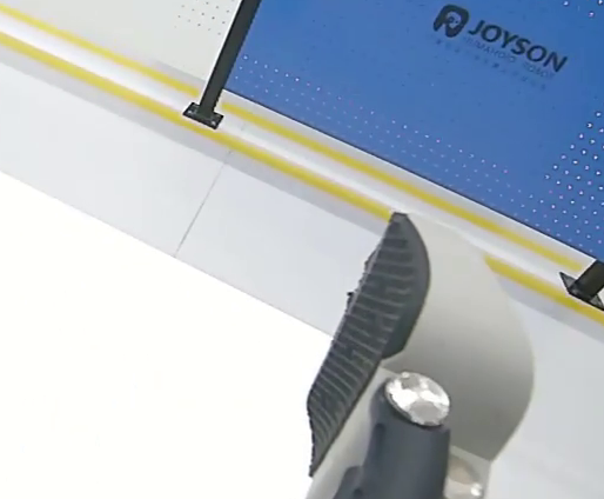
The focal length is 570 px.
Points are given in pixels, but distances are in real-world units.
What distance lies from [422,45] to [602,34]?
47.3 cm

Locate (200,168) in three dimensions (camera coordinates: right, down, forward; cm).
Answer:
(-31.9, -22.2, 180.9)

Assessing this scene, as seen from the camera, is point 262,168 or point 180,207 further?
point 262,168

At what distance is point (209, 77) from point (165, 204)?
0.695 metres

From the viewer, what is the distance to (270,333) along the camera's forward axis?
405mm

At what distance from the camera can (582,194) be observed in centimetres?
213.1

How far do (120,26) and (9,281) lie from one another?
191.3 centimetres

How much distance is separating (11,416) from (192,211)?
1362 millimetres

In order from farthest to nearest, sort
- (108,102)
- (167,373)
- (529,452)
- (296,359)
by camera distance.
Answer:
(108,102)
(529,452)
(296,359)
(167,373)

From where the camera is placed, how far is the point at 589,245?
222.2cm

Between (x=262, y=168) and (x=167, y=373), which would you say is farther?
(x=262, y=168)

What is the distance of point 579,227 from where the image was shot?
219.4 centimetres

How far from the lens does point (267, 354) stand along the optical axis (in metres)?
0.389

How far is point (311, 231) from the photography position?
180.9 centimetres

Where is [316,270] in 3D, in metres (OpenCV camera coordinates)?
(0.026, 0.078, 1.660)

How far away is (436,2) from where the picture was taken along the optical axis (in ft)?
6.097

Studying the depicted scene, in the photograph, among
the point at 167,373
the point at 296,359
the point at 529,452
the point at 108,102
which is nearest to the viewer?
the point at 167,373

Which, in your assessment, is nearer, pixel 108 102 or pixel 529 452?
pixel 529 452

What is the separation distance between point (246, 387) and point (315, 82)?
5.809 feet

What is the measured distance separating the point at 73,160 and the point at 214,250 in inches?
18.97

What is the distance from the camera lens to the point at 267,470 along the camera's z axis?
32.4 cm

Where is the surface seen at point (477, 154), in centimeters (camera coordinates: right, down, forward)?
(54.4, -28.8, 209.7)

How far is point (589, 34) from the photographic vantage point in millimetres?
1879
